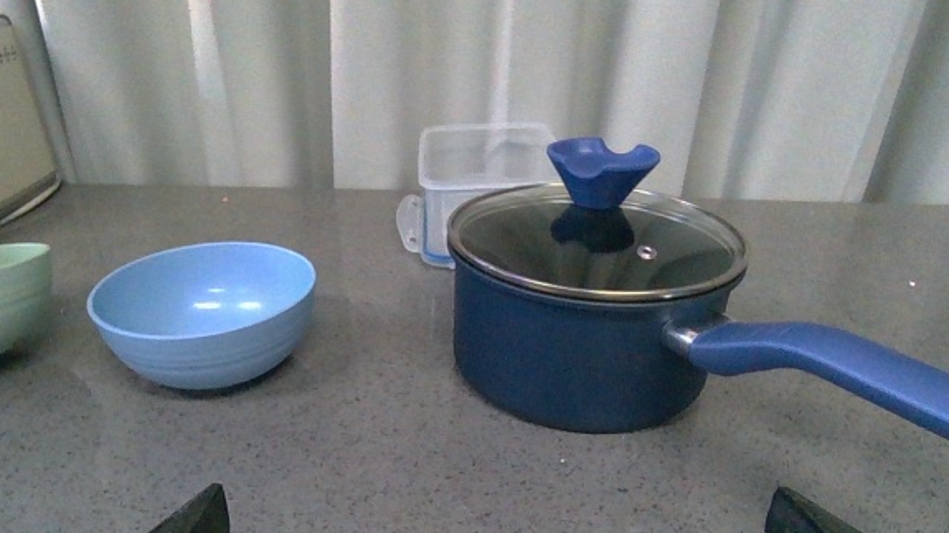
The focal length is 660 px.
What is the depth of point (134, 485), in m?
0.33
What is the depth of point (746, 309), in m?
0.51
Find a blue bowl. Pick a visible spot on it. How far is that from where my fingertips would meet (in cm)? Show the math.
Where the fingertips would meet: pixel (481, 503), depth ≈ 10.0 cm
Blue bowl: pixel (203, 316), depth ≈ 45.4 cm
Ahead = object depth - fingertip depth = 45.4 - 10.0 = 35.4 cm
Right of the fingertips ≈ -16.4 cm
Down from the fingertips ≈ -5.0 cm
Distance = sqrt(ahead^2 + right^2 + down^2) = sqrt(35.4^2 + (-16.4)^2 + (-5.0)^2) = 39.3 cm
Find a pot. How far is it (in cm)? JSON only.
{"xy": [578, 306], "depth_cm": 31.7}
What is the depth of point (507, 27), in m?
0.65
